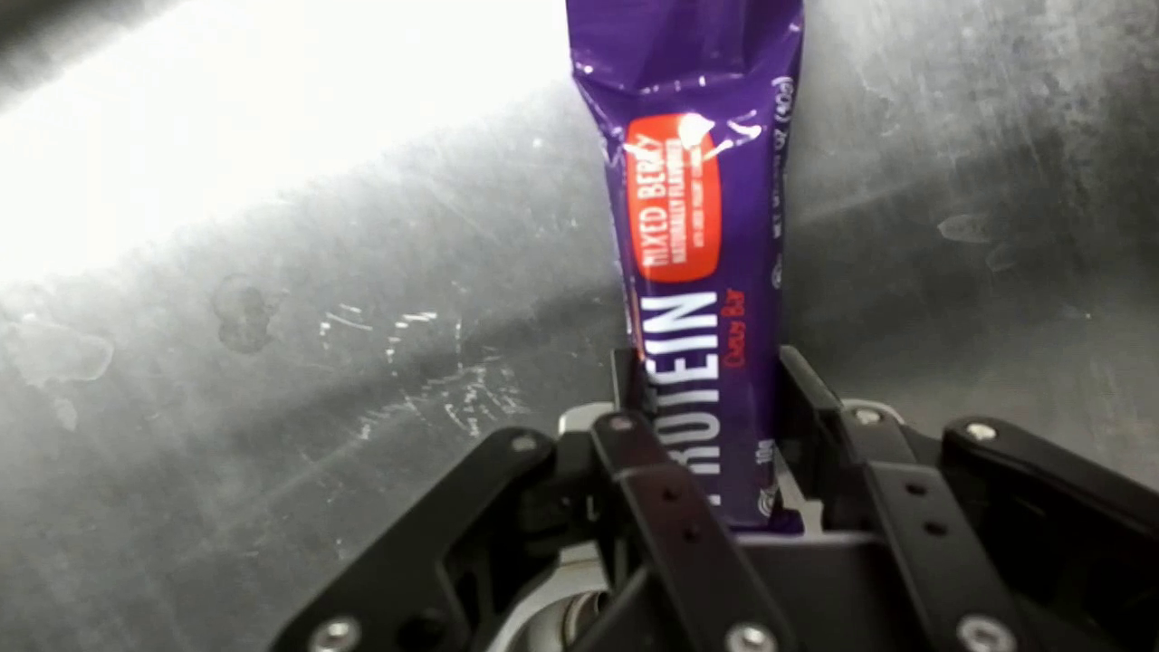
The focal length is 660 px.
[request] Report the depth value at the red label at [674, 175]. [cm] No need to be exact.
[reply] around 13 centimetres
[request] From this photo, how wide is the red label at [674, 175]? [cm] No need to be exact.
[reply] around 2 centimetres
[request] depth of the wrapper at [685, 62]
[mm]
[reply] around 129 millimetres
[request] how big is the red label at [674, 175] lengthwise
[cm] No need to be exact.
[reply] around 3 centimetres
